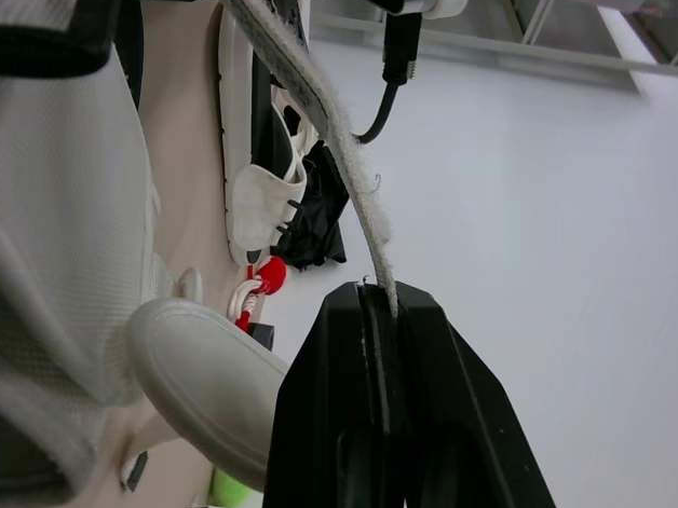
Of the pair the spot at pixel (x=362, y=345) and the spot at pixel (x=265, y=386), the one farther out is the spot at pixel (x=265, y=386).
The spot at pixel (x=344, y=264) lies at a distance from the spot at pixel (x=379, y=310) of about 76.3 centimetres.
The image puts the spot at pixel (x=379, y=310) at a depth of 7.5 centimetres.
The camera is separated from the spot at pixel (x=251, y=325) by 59.0 centimetres.
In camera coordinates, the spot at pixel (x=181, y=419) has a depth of 8.5 centimetres.
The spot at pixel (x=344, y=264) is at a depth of 83.7 centimetres.
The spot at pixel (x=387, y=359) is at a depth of 6.5 centimetres.
